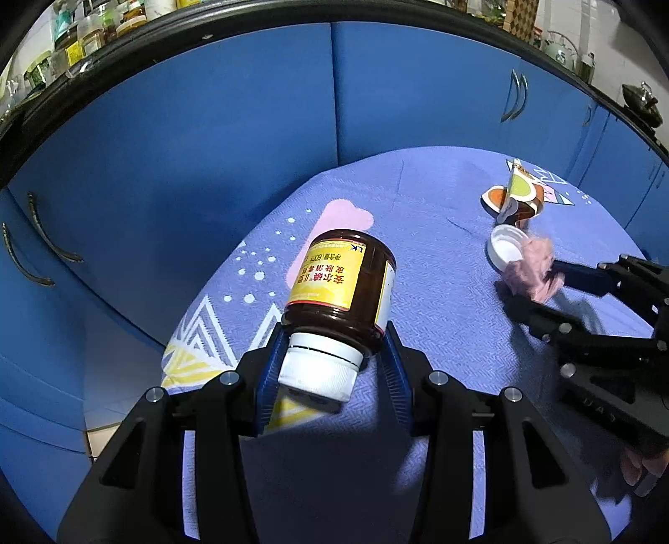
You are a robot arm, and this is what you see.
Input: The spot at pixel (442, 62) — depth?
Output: 224 millimetres or so.
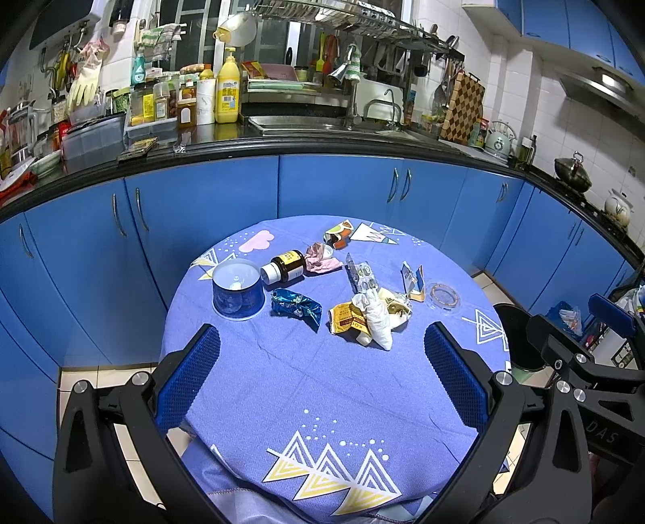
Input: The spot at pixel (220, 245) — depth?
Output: 468 millimetres or so.
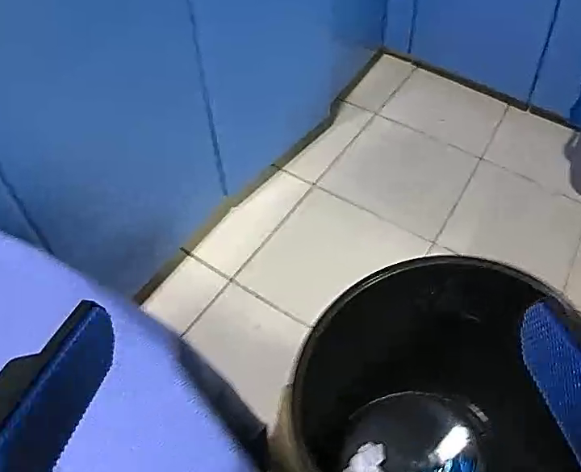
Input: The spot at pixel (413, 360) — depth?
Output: 486 millimetres or so.
